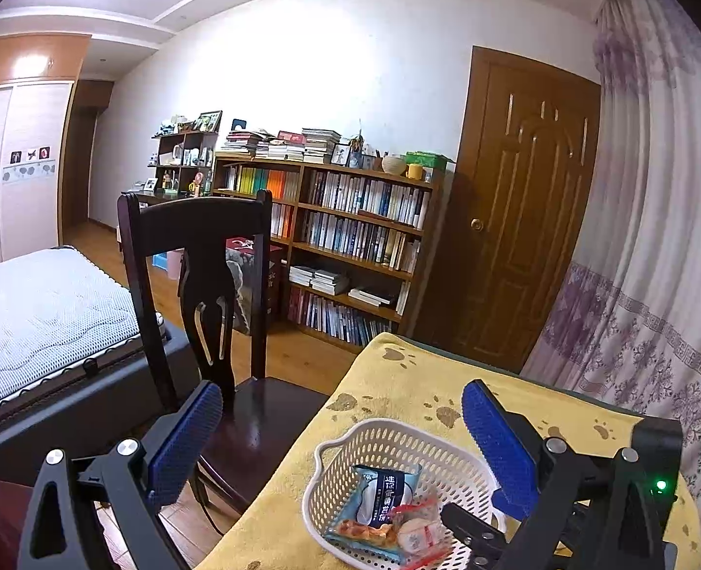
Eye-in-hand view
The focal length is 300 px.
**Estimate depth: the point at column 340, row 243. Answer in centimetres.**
I'd say 182.7 cm.

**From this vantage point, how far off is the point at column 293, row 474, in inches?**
Somewhere near 10.3 in.

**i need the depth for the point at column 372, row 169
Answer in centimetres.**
Its depth is about 162.6 cm.

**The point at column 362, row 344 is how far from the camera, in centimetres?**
That's 189.8 cm.

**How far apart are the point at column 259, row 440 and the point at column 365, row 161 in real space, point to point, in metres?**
Around 1.517 m, point to point.

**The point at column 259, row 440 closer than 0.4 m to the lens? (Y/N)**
N.

